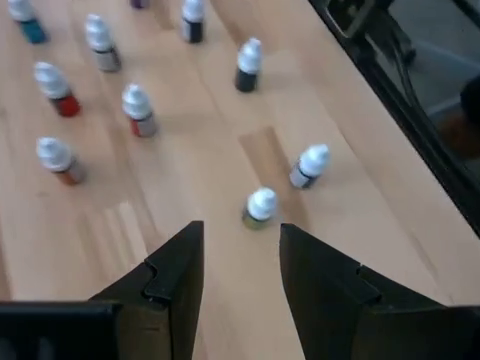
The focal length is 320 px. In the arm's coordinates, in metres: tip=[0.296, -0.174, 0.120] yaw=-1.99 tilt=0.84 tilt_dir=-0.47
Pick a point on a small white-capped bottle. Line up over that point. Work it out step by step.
Small white-capped bottle: pixel (310, 166)
Spot straight below the gripper: (224, 294)
Offset right in the image ≈ 0.053 m
Offset up in the image ≈ 0.074 m
Image right, in the arm's axes = (cos(yaw), sin(yaw)) = (cos(-1.99), sin(-1.99)) = (-0.407, -0.913)
Image up, in the arm's axes = (-sin(yaw), cos(yaw)) = (0.913, -0.407)
Move = offset right × image right + offset up × image up = 0.053 × (-0.407, -0.913) + 0.074 × (0.913, -0.407) = (0.046, -0.079) m
Target = tip + move = (0.296, -0.174) + (0.046, -0.079) = (0.342, -0.253) m
Distance to move = √(0.046² + (-0.079)²) = 0.091 m
Already lined up (within 0.02 m)? 0.091 ≥ 0.02, so no
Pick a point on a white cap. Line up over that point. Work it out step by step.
White cap: pixel (261, 201)
Spot straight below the gripper: (224, 294)
Offset right in the image ≈ 0.019 m
Offset up in the image ≈ 0.047 m
Image right, in the arm's axes = (cos(yaw), sin(yaw)) = (cos(-1.99), sin(-1.99)) = (-0.407, -0.913)
Image up, in the arm's axes = (-sin(yaw), cos(yaw)) = (0.913, -0.407)
Move = offset right × image right + offset up × image up = 0.019 × (-0.407, -0.913) + 0.047 × (0.913, -0.407) = (0.035, -0.036) m
Target = tip + move = (0.296, -0.174) + (0.035, -0.036) = (0.331, -0.210) m
Distance to move = √(0.035² + (-0.036)²) = 0.050 m
Already lined up (within 0.02 m)? 0.050 ≥ 0.02, so no
